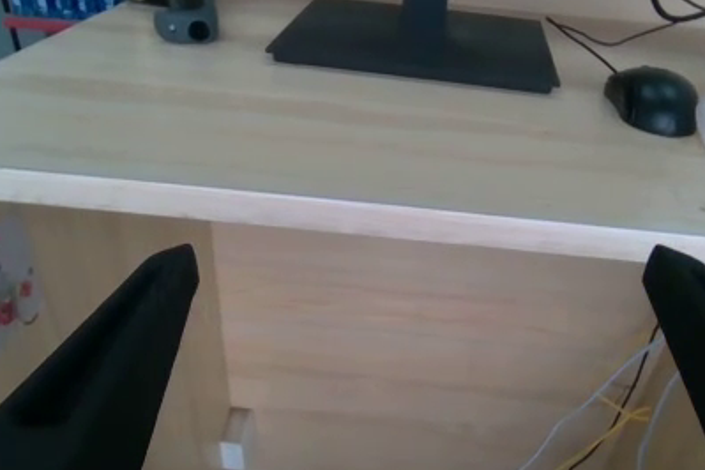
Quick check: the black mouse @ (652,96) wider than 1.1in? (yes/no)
Yes
